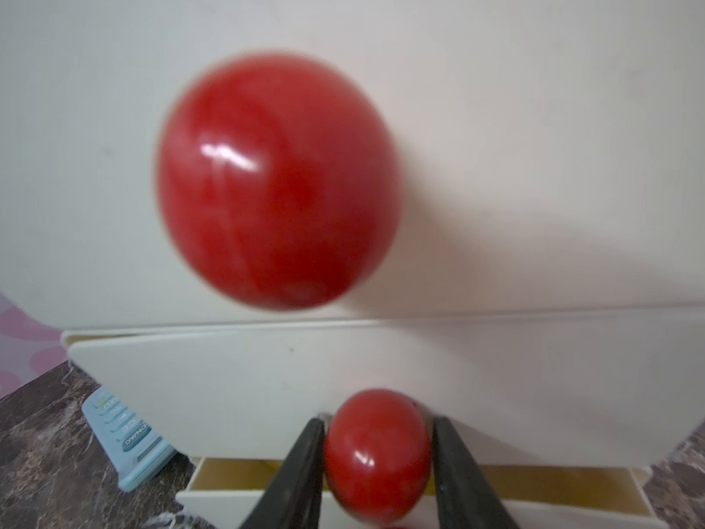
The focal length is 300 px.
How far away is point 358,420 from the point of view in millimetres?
78

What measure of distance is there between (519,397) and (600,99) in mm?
69

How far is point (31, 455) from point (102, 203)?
30.7 cm

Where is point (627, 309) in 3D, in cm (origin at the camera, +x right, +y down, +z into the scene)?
(5.9, 0.9, 5.9)

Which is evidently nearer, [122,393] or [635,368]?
[635,368]

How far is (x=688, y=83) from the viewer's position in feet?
0.14

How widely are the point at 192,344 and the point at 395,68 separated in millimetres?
81

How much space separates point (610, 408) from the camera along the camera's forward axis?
0.08m

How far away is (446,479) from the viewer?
0.07 m

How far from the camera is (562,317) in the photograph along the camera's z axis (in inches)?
2.45

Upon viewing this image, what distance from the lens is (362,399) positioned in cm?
8.3

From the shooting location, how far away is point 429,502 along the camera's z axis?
11.5cm

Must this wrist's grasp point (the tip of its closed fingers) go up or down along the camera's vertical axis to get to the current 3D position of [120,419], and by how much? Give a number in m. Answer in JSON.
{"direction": "down", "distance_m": 0.054}

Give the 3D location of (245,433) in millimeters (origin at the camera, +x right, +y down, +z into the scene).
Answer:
(-39, 58, 112)

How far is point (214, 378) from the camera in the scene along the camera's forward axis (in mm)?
94

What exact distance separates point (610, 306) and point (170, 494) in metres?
0.26

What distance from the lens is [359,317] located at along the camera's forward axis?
0.234 feet

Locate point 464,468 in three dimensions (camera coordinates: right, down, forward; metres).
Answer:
(0.027, 0.046, 0.070)

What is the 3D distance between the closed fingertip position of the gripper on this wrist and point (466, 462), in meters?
0.03

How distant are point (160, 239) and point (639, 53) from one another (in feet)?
0.30

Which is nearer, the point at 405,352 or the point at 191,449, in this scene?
the point at 405,352

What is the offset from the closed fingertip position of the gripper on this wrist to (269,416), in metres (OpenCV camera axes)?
(-0.036, -0.003, 0.008)

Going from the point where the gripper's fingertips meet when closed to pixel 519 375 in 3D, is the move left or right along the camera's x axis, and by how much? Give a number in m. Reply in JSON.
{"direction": "right", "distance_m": 0.036}

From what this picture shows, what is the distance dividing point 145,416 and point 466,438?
0.11 m

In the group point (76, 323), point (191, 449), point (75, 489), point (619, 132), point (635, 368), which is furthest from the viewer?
point (75, 489)

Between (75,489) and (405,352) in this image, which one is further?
(75,489)

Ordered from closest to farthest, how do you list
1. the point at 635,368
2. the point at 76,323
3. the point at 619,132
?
the point at 619,132, the point at 635,368, the point at 76,323
